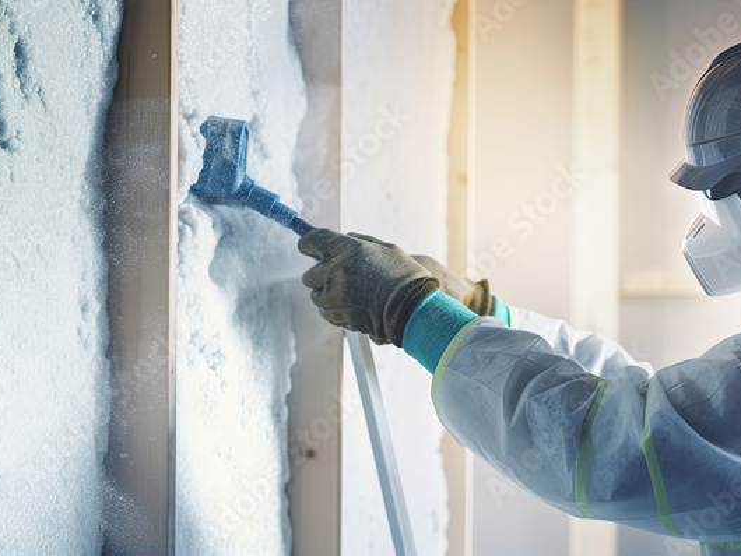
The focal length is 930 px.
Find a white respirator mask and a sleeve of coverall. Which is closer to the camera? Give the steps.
White respirator mask: pixel (723, 247), depth ~ 128.6 cm
Sleeve of coverall: pixel (705, 423), depth ~ 93.0 cm
Depths: 93.0 < 128.6
Closer: sleeve of coverall
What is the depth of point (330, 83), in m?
1.255
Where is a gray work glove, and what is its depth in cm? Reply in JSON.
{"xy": [364, 284], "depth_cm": 110.3}
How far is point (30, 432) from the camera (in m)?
0.863
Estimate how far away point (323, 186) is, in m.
1.238
